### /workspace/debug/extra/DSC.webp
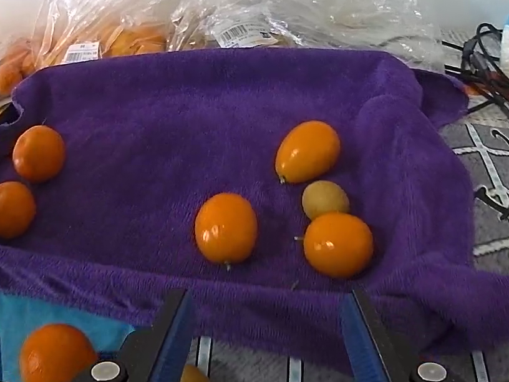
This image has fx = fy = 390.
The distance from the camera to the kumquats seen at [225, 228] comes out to 0.182m.
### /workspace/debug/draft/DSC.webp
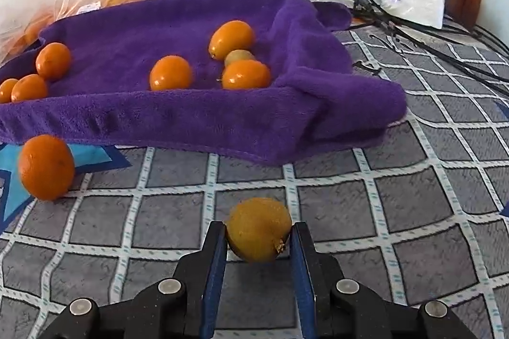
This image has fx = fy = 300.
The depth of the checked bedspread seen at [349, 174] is 0.156m.
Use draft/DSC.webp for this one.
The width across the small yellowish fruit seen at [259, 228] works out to 0.024m.
